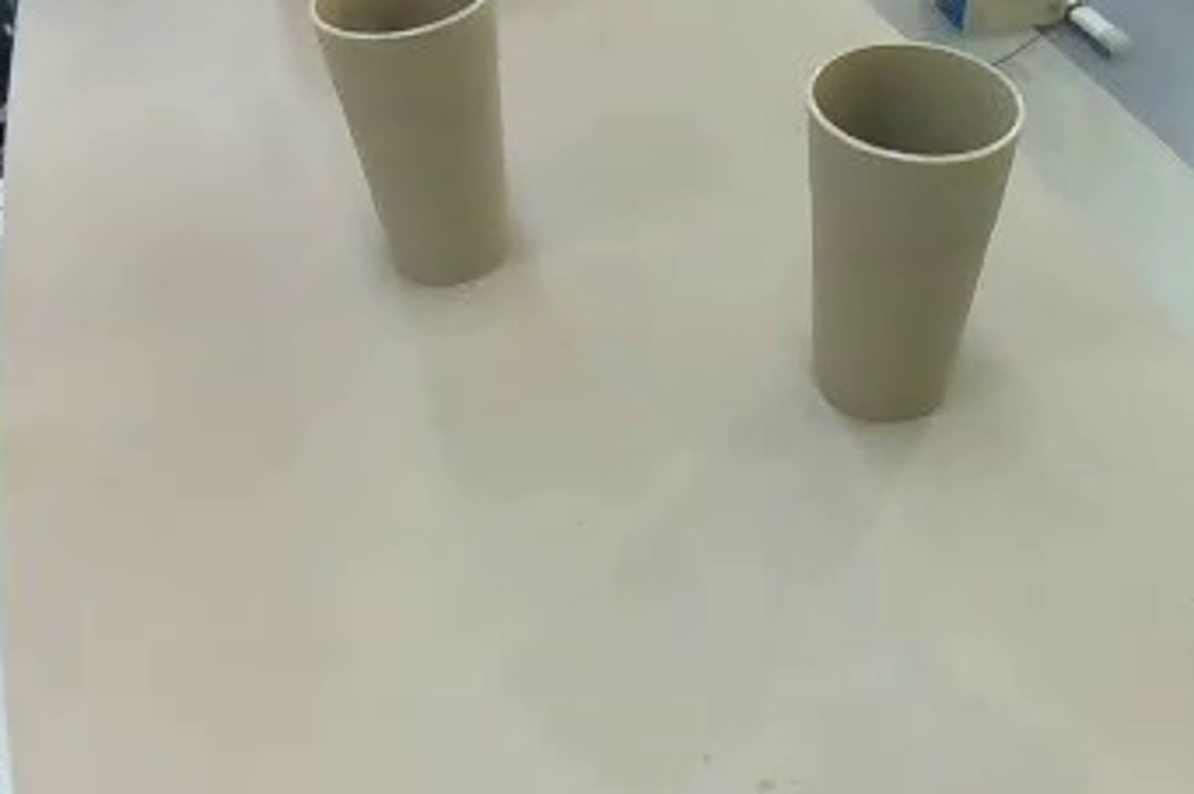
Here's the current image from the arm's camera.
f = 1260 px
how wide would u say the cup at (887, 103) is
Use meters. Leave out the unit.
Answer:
0.073
